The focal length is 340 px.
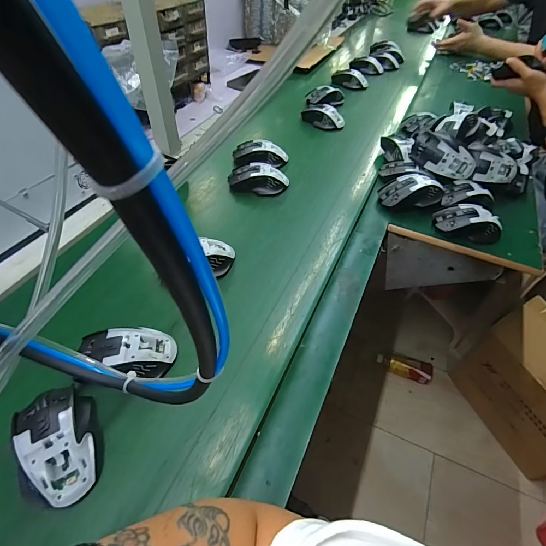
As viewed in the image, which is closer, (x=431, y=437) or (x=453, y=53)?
(x=431, y=437)

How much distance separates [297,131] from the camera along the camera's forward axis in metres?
0.87

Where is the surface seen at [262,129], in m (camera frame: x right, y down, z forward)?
(-0.027, -0.357, 0.853)

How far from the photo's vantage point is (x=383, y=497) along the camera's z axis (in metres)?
0.97

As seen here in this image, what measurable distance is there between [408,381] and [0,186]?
122.8 cm

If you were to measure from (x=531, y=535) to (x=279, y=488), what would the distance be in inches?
40.71

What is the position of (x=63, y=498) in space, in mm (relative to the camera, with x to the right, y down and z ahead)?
(-197, 212, 321)

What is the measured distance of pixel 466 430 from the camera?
1.11m

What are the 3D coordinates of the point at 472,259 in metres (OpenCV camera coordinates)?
(0.342, -0.024, 0.587)

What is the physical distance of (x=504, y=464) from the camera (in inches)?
41.53

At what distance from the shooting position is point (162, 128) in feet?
2.26

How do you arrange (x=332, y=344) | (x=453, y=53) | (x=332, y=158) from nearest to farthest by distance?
(x=332, y=344) → (x=332, y=158) → (x=453, y=53)

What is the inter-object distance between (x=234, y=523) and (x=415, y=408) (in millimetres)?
1092

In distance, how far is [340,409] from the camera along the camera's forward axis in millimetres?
1130

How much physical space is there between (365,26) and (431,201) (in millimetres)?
1564

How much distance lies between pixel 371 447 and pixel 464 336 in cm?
53.1

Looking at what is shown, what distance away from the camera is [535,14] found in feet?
4.26

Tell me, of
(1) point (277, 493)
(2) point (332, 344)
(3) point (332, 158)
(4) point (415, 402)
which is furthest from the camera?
(4) point (415, 402)

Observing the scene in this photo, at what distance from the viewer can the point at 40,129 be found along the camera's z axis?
515mm

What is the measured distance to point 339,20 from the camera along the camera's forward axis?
1581 millimetres

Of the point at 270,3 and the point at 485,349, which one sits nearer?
the point at 485,349

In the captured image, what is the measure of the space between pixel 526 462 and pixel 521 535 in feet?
0.63
